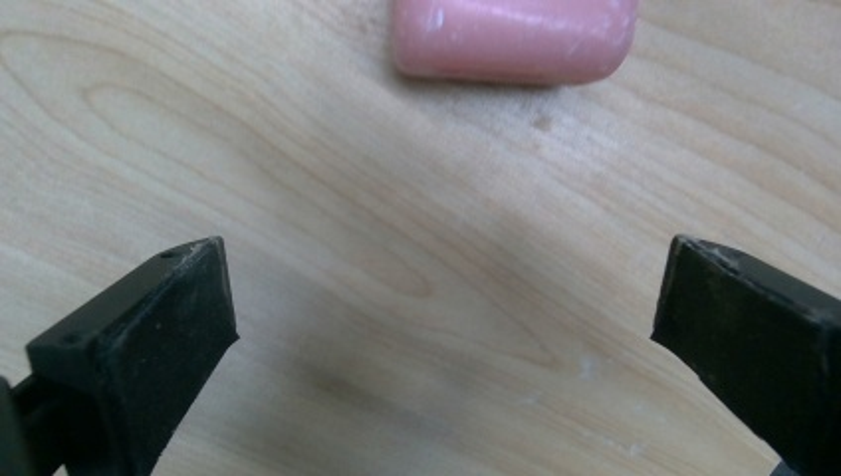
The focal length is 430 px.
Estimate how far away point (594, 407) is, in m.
0.14
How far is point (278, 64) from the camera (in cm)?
11.0
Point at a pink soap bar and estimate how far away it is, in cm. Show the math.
Position in the image: (514, 36)
Edges: (391, 42), (631, 42)
Apparent size = 631 - 391 = 240 px
Real size ≈ 5.2 cm
Distance from the camera = focal length × real size / apparent size = 430 × 5.2 / 240 = 9.3 cm
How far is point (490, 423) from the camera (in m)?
0.14
